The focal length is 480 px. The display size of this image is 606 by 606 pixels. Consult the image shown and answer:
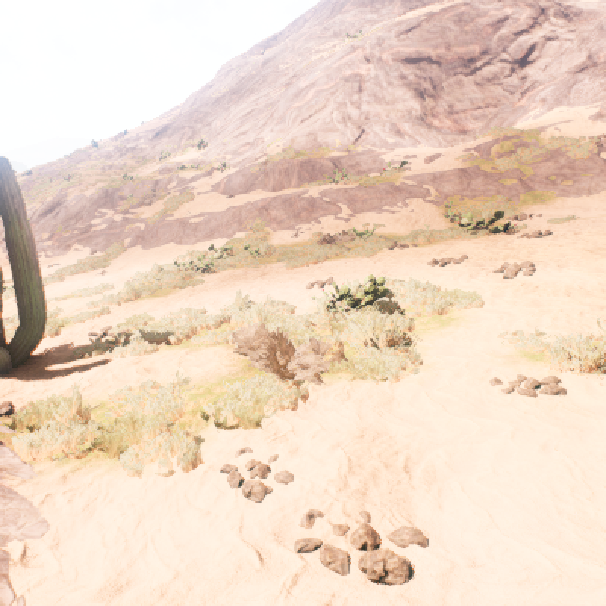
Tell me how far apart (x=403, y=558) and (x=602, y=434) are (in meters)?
1.97

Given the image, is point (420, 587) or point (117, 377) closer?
point (420, 587)

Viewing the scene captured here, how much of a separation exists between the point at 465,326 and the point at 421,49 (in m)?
22.8

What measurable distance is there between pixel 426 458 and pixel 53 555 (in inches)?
94.3

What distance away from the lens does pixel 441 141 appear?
2222 centimetres

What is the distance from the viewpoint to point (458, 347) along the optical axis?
219 inches

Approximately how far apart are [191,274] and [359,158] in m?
10.7

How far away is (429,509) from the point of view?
9.48 feet

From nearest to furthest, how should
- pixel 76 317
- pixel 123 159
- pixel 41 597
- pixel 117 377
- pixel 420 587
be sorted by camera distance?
pixel 420 587 < pixel 41 597 < pixel 117 377 < pixel 76 317 < pixel 123 159

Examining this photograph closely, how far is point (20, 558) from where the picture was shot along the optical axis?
9.10ft

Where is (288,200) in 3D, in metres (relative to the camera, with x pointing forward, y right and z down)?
(18.25, -0.59, -3.95)

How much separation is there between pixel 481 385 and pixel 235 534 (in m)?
2.65

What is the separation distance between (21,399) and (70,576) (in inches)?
135

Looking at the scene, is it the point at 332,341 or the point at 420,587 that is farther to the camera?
the point at 332,341

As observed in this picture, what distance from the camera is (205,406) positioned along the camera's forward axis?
431cm

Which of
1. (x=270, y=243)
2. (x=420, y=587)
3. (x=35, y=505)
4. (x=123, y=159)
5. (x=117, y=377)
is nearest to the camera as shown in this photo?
(x=420, y=587)

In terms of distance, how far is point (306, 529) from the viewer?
2830 millimetres

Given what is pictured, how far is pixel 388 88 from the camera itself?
23741 mm

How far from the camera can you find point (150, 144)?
36654 mm

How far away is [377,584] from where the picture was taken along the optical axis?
2419mm

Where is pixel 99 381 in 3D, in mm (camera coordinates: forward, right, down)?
(5730, -2451, 920)

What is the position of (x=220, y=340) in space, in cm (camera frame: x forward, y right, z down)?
(679, -118, 50)

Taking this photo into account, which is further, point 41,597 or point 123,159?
point 123,159
